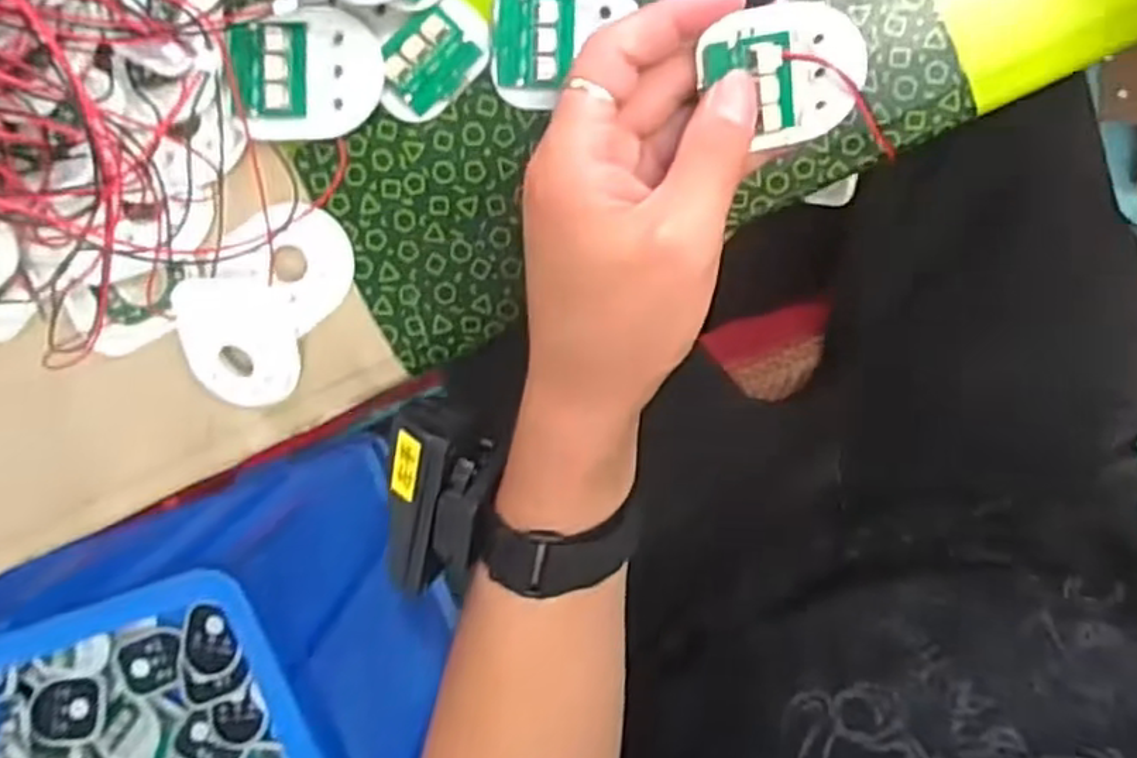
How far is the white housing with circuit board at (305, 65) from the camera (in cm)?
31.7
